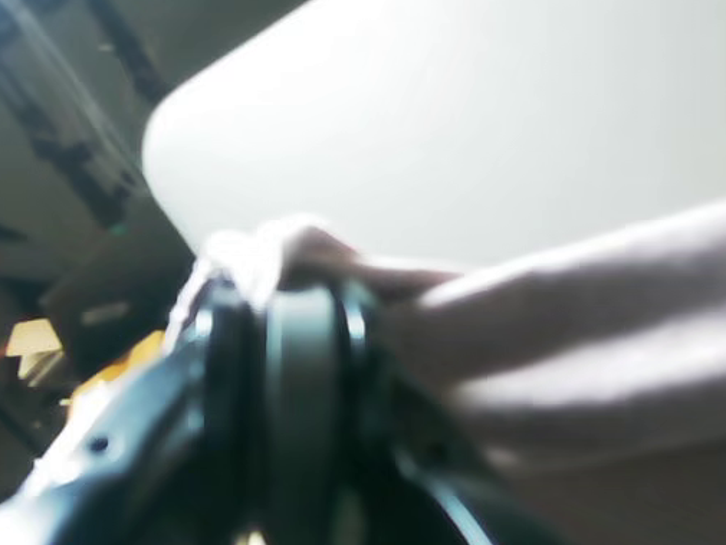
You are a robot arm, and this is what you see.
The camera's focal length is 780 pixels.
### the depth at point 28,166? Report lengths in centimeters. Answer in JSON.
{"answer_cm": 349.2}

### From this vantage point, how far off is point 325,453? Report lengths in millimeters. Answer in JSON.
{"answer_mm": 95}

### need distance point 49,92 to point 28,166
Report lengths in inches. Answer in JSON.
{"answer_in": 14.3}

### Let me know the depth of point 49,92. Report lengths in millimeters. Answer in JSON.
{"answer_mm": 3348}

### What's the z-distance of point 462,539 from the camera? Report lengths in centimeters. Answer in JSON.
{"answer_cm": 7.3}

